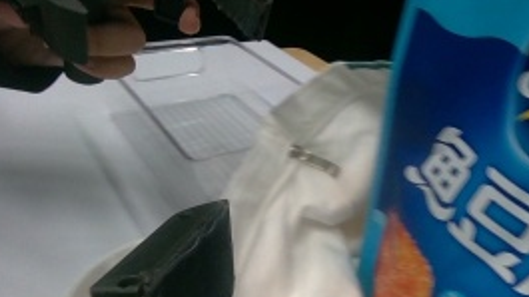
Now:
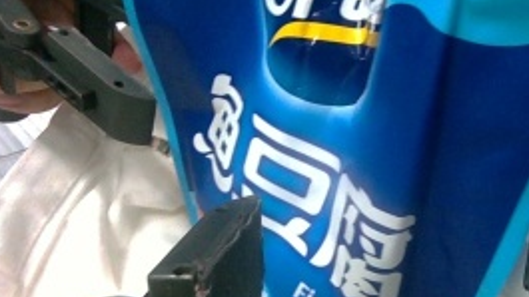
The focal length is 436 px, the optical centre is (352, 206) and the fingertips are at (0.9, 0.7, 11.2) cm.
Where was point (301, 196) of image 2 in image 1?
[517, 237]
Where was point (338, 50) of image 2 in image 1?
out of view
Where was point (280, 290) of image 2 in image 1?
out of view
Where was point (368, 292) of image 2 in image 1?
out of view
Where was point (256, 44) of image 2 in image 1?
[500, 114]
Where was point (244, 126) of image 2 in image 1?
[476, 173]
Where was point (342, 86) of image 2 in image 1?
out of view
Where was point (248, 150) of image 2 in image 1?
[476, 192]
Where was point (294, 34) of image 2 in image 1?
out of view
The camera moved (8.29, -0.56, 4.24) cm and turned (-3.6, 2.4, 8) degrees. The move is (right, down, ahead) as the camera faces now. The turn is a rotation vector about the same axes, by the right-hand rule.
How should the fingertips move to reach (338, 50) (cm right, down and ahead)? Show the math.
Match in image 1: out of view, so can't triangulate
Depth ~ 12.0 cm
Right of the camera = (x - centre x) * depth / focal length = (338 - 352) * 12.0 / 436 = -0.4 cm
Down from the camera = (y - centre y) * depth / focal length = (50 - 206) * 12.0 / 436 = -4.3 cm
Offset = (right, down, depth) - fingertips = (-0.4, -4.3, 12.0) - (0.9, 0.7, 11.2) = (-1.3, -5.0, 0.8) cm
Between the fingers? no
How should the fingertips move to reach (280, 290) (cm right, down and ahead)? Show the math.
Match in image 1: out of view, so can't triangulate
Depth ~ 15.8 cm
Right of the camera = (x - centre x) * depth / focal length = (280 - 352) * 15.8 / 436 = -2.6 cm
Down from the camera = (y - centre y) * depth / focal length = (290 - 206) * 15.8 / 436 = 3.0 cm
Offset = (right, down, depth) - fingertips = (-2.6, 3.0, 15.8) - (0.9, 0.7, 11.2) = (-3.5, 2.3, 4.6) cm
Between the fingers? no
